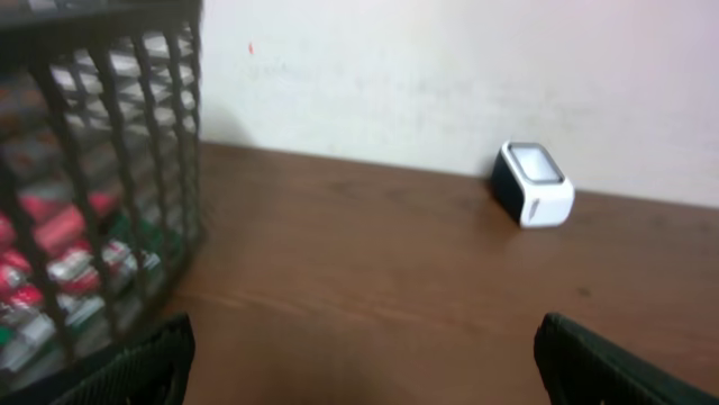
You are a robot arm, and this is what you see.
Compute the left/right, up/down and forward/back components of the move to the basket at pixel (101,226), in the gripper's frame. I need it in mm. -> 158 to the left / 38 down / 120 forward
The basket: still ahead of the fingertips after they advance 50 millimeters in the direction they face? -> Yes
